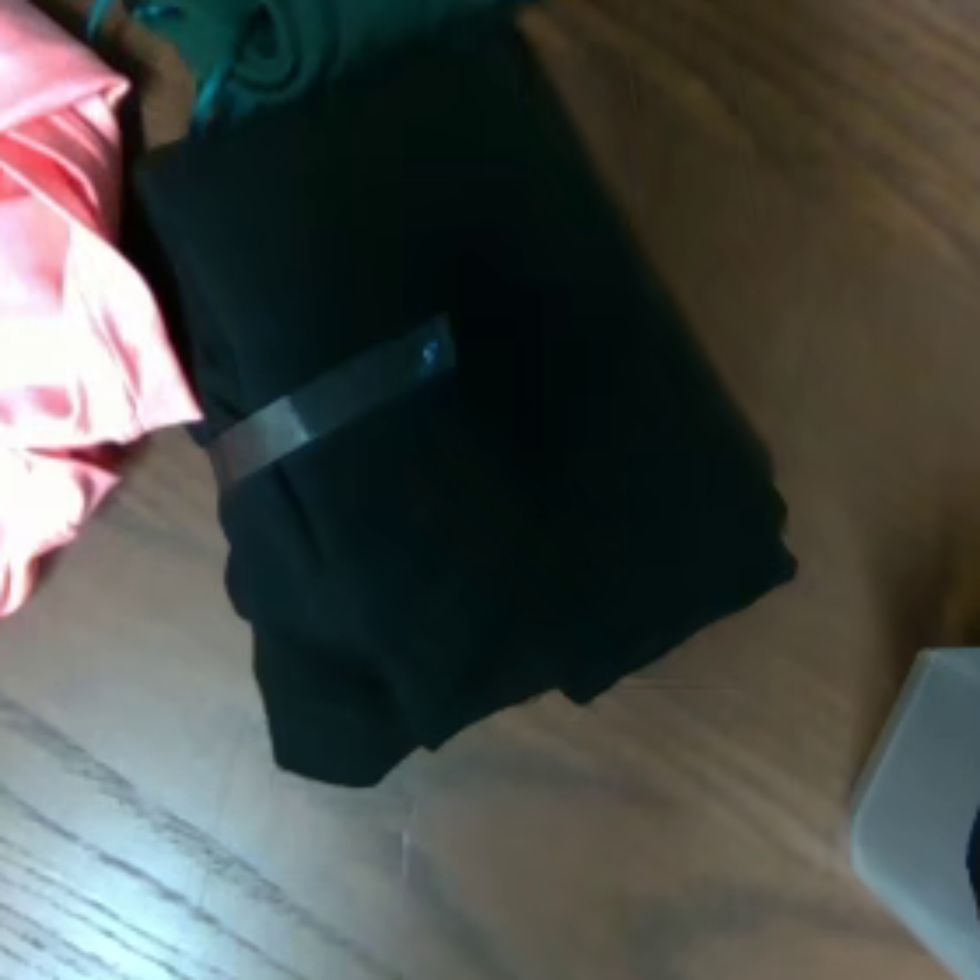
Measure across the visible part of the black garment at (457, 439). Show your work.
Physical size: about 16.0 cm
Edge pixels: (326, 91), (551, 687)
Size in the image = sqrt((551 - 326)^2 + (687 - 91)^2) = 637 px
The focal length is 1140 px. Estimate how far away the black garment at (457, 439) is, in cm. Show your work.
Distance from the camera = focal length * physical size / size in the image = 1140 * 16.0 / 637 = 28.6 cm
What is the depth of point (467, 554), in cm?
27.3
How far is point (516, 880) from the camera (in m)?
0.314
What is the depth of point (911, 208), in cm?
34.3
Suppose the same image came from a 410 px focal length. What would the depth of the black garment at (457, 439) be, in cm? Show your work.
Distance from the camera = focal length * physical size / size in the image = 410 * 16.0 / 637 = 10.3 cm
